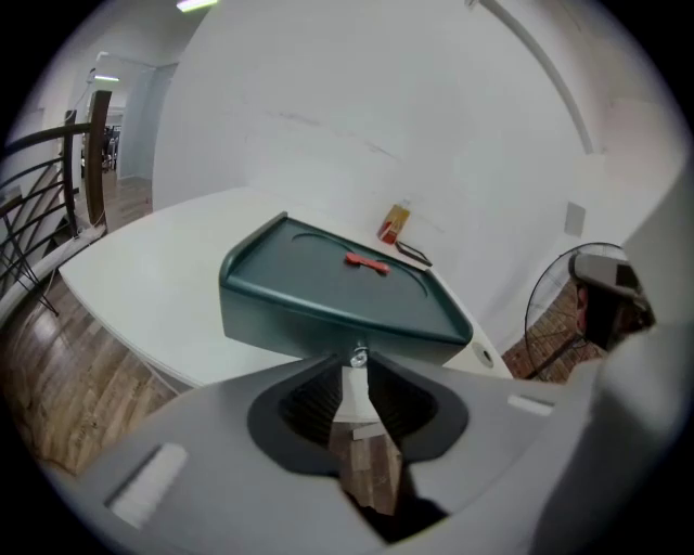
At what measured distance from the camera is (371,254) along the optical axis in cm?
23.5

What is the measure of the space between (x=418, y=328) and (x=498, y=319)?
1.444 metres

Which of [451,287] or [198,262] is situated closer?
[198,262]

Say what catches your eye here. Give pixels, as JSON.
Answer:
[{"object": "small silver knob", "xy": [356, 356]}]

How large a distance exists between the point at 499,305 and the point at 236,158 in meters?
1.688

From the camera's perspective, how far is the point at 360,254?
22.1 centimetres

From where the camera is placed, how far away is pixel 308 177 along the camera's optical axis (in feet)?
1.702

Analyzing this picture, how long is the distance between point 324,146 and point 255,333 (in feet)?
1.963

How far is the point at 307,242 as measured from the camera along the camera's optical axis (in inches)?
7.25

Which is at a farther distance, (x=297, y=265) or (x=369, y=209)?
(x=369, y=209)

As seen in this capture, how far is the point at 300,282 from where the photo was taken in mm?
126

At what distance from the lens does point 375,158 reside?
1.613 ft

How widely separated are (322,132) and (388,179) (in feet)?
0.923

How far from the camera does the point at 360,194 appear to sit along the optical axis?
0.560 metres

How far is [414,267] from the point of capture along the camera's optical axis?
255 mm

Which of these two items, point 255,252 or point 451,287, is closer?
point 255,252

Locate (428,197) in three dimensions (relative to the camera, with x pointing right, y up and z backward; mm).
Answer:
(310, 310, -566)

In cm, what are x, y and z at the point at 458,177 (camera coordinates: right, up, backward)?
(42.9, 39.5, -51.7)
